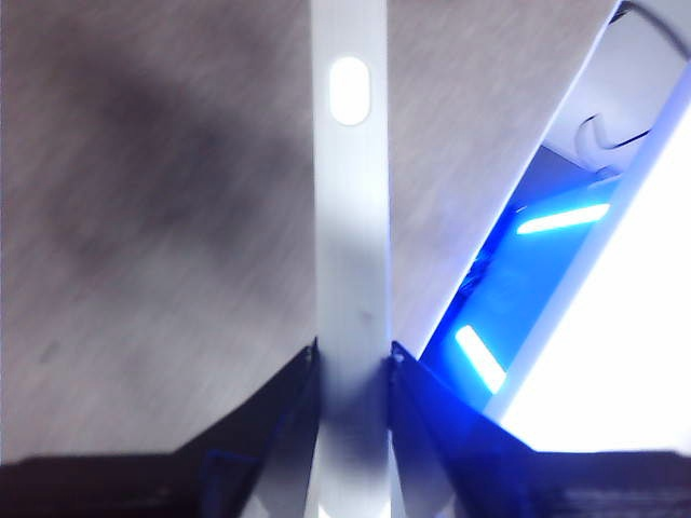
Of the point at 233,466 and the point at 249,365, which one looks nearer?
the point at 233,466

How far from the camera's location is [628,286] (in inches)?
9.60

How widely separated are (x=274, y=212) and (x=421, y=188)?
6.9 cm

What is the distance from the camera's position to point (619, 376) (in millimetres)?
249

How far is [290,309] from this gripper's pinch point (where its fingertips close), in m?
0.102

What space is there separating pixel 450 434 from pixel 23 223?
22.0 centimetres

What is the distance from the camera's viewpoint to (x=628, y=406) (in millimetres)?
252

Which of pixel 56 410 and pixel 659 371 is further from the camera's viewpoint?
pixel 659 371

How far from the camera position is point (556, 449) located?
0.251 meters

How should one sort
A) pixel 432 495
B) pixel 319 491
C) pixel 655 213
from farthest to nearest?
pixel 655 213 → pixel 319 491 → pixel 432 495

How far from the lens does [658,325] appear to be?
0.248 meters

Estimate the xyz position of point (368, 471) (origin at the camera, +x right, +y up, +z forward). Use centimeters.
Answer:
(0.4, -4.9, 11.5)

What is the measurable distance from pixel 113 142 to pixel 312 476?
17.3 cm

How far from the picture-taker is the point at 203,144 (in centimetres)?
22.2

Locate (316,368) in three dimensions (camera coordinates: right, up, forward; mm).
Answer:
(-9, -26, 119)

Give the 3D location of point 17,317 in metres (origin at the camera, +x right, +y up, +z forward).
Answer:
(-0.154, -0.027, 0.226)

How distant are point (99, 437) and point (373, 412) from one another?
17.7 centimetres

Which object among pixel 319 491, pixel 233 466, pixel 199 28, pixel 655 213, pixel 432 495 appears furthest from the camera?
pixel 655 213

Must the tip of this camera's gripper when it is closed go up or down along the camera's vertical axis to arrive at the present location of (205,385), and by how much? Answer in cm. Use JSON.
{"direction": "down", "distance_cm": 3.3}

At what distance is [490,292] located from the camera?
784 millimetres

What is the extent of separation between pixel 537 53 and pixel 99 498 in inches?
9.35

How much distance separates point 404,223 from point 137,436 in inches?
6.33

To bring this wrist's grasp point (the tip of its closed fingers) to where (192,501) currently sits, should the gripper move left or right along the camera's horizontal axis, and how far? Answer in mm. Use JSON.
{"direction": "left", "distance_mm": 17}

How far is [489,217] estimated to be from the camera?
23.0 centimetres

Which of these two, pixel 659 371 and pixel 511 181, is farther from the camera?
pixel 659 371

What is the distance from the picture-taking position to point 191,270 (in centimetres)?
22.6

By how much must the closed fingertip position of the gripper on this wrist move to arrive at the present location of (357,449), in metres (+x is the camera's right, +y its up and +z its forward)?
(0.001, -0.018, -0.018)
